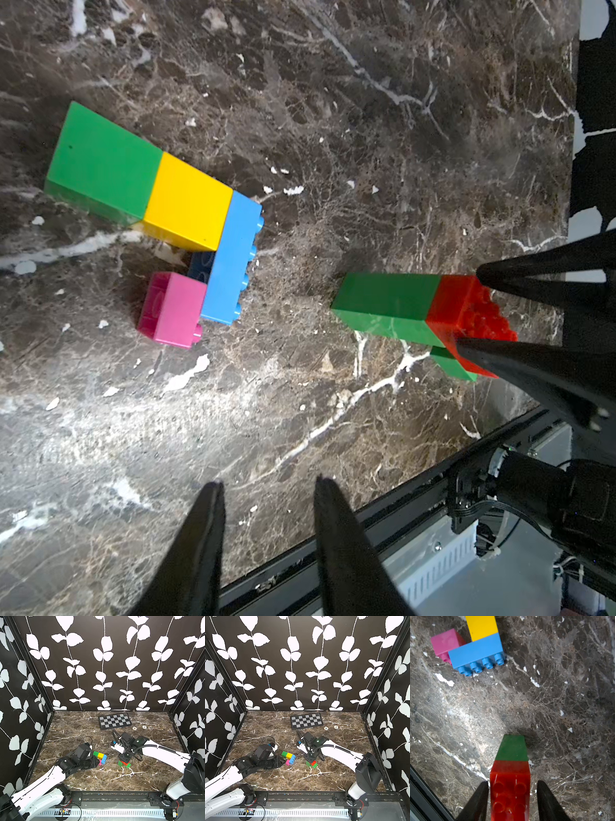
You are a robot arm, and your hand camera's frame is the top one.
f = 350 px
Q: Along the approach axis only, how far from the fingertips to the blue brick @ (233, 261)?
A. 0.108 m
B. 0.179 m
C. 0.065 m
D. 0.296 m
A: A
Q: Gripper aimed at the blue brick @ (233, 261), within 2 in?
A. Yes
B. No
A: A
